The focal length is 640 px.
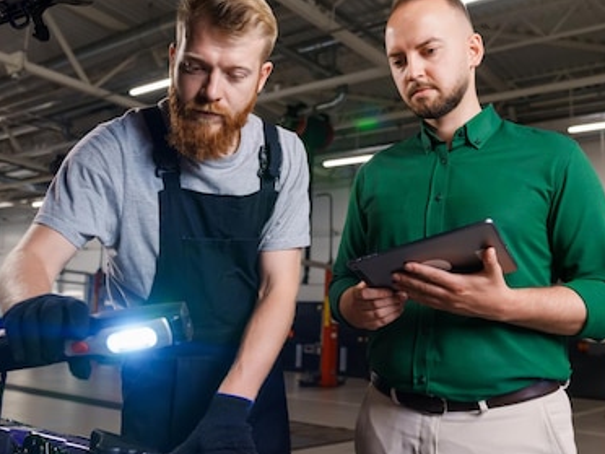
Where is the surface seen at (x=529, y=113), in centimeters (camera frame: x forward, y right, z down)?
(1187, 401, -202)

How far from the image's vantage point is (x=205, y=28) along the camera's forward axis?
49.9 inches

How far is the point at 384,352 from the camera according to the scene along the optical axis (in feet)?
4.64

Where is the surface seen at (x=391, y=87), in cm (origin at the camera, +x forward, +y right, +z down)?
(1092, 146, -233)

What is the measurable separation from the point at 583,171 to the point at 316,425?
5.39 metres

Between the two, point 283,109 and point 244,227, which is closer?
point 244,227

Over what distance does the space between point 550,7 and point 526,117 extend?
399 centimetres

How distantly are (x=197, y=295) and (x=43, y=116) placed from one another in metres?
12.1

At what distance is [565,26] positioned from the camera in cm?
909

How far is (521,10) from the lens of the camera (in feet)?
27.0

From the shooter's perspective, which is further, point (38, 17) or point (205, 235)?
point (205, 235)

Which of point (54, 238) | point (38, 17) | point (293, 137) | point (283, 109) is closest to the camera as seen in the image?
point (38, 17)

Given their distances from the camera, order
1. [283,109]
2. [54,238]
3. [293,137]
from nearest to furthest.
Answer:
1. [54,238]
2. [293,137]
3. [283,109]

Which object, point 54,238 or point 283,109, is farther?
point 283,109

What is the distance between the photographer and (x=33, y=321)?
34.8 inches

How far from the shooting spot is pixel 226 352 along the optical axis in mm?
1339

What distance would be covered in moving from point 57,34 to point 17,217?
16141 mm

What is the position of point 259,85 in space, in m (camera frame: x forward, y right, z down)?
(1.36, -0.09, -0.30)

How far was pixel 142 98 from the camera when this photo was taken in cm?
1046

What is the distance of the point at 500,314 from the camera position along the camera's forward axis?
120cm

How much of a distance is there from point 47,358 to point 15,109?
1200 cm

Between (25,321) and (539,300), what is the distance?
886 mm

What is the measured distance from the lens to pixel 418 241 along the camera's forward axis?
1.16m
